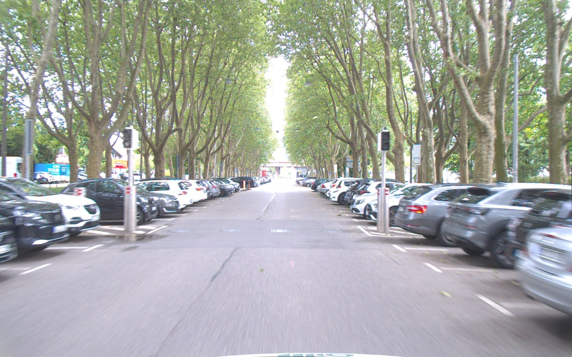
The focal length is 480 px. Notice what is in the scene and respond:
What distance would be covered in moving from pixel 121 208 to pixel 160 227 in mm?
1791

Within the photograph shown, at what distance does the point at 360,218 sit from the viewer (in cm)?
1880

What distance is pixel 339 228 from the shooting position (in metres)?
15.0

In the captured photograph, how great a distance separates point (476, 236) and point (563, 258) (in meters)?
4.15

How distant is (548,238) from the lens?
16.8 feet

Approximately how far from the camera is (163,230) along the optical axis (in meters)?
14.5

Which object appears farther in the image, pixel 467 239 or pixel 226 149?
pixel 226 149

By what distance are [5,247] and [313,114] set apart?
55837 mm

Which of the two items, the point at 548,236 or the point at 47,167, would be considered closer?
the point at 548,236

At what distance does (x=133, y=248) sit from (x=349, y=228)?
6.93 meters

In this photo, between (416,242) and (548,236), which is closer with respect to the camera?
(548,236)

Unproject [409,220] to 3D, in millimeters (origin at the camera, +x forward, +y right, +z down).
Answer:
(11897, 2936, 1047)

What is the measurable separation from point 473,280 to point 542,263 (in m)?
2.28

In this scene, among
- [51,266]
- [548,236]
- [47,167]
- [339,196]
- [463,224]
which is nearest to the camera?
[548,236]

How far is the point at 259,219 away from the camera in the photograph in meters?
18.3

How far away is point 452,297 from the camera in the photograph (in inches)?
247

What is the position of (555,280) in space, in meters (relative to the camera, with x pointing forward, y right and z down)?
(4.79, 2.64, 1.00)

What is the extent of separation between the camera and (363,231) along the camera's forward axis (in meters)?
14.1

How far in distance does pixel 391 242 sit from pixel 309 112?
42.3 meters

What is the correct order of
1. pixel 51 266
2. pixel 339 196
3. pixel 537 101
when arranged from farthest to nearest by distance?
1. pixel 537 101
2. pixel 339 196
3. pixel 51 266

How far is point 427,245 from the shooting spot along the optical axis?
11409mm

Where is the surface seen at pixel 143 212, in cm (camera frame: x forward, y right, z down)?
(1622, -497, 119)

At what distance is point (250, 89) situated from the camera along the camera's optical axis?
6514cm
